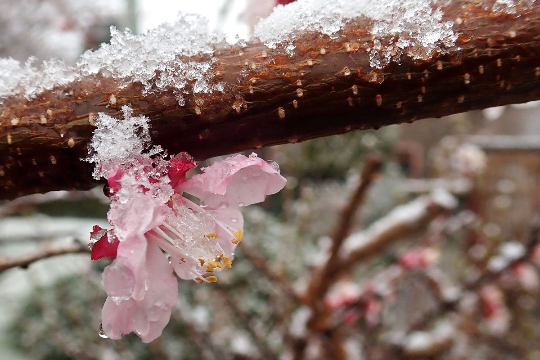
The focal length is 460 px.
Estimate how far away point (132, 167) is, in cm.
5.8
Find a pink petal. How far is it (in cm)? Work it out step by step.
Position in the image: (234, 182)
Opposite edges: (175, 189), (283, 177)
Size in pixels = sqrt((283 - 175)**2 + (189 - 177)**2) = 109 px
True size ~ 1.4 cm
Depth = focal length * true size / size in pixels = 460 * 1.4 / 109 = 5.9 cm
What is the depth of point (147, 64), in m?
0.061
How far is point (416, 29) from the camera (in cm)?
6.1
